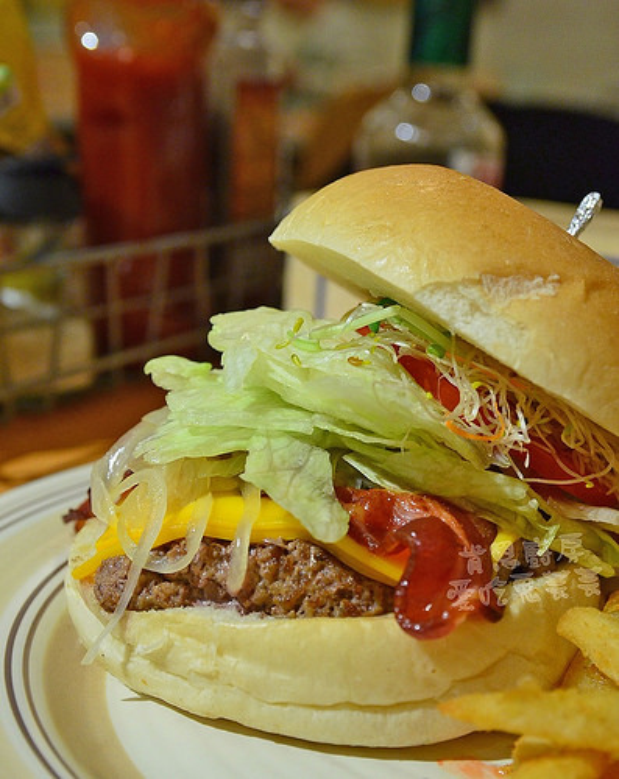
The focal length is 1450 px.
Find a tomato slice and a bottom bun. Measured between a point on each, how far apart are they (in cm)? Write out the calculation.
Tomato slice: pixel (532, 452), depth ≈ 32.9 cm
Bottom bun: pixel (332, 662), depth ≈ 30.2 cm
Offset in the image plane ≈ 6.2 cm
Depth offset = 32.9 - 30.2 = 2.7 cm
Distance = √(offset in the image plane² + depth offset²) = √(6.2² + 2.7²) = 6.8 cm
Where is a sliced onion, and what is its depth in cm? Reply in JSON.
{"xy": [144, 546], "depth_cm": 31.1}
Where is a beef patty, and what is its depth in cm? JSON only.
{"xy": [262, 583], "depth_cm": 30.9}
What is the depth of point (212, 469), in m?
0.321
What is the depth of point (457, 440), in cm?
32.0
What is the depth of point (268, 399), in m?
0.333
